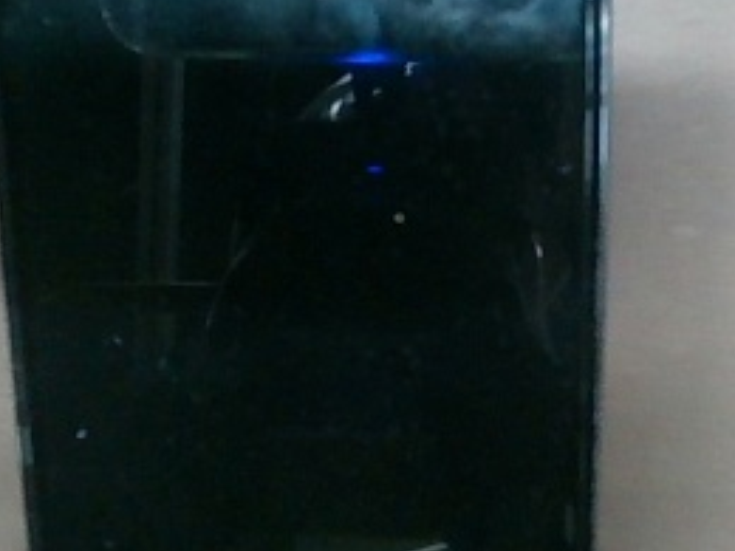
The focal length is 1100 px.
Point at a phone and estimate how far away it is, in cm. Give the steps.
Location: (298, 91)
Opposite edges: (15, 372), (597, 372)
Size in the image = 597 - 15 = 582 px
Real size ≈ 6.8 cm
Distance from the camera = focal length × real size / size in the image = 1100 × 6.8 / 582 = 12.9 cm
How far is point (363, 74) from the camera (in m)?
0.120
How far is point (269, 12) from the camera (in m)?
0.118
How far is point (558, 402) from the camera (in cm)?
12.7
